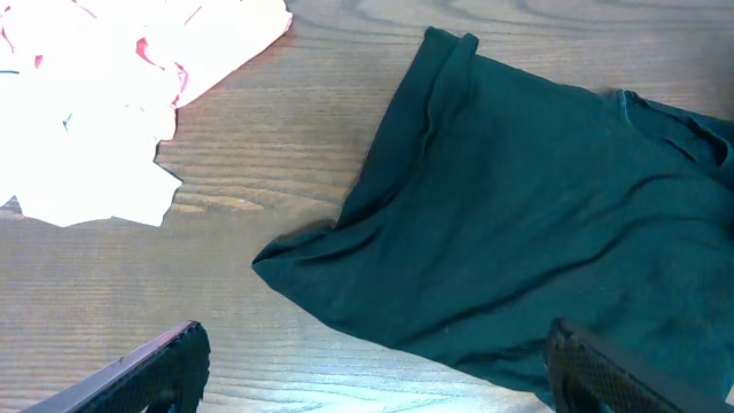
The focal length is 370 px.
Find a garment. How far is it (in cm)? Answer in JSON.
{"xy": [539, 211], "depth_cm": 36.8}
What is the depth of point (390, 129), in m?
0.395
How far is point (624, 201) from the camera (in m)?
0.370
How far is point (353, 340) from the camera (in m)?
0.343
